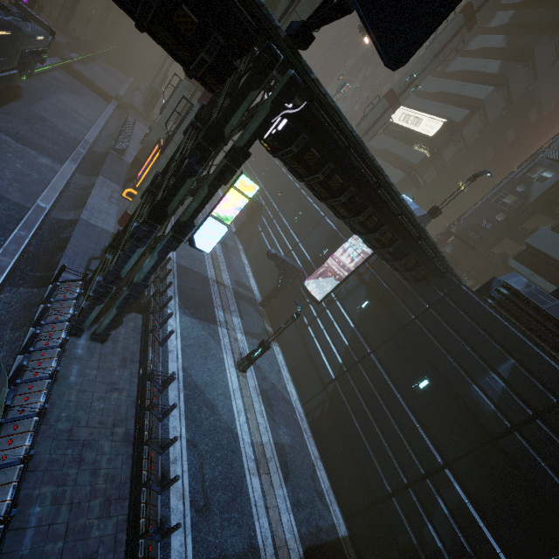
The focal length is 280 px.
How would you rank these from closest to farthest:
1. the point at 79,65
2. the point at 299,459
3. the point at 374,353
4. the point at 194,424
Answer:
1. the point at 194,424
2. the point at 299,459
3. the point at 374,353
4. the point at 79,65

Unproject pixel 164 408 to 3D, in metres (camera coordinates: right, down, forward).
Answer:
(-4.30, 4.82, 10.45)

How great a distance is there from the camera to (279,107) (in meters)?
8.03

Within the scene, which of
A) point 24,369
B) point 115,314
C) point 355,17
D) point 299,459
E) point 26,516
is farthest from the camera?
point 355,17

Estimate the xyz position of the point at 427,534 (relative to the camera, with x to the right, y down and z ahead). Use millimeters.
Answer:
(6112, 10547, 11539)

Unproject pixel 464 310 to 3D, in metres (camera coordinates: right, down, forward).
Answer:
(9.17, 1.54, 13.88)

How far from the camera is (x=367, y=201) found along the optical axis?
35.4 ft

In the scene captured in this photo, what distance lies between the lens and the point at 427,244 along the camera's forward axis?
46.5 ft

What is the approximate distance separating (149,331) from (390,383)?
12.5m

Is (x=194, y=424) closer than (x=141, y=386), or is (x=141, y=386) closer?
(x=141, y=386)

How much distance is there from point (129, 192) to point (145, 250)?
38.3 ft

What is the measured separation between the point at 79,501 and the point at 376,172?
13.6 metres

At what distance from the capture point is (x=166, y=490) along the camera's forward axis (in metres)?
9.50

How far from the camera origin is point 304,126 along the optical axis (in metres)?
8.22

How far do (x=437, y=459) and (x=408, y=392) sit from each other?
2963 mm

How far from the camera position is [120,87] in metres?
49.4

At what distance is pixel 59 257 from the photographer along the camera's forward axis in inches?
530

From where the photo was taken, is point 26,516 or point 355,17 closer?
point 26,516

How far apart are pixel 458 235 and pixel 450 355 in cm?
1744

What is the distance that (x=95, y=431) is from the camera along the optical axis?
926 cm

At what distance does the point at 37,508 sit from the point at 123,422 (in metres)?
3.04

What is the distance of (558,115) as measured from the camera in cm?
3572
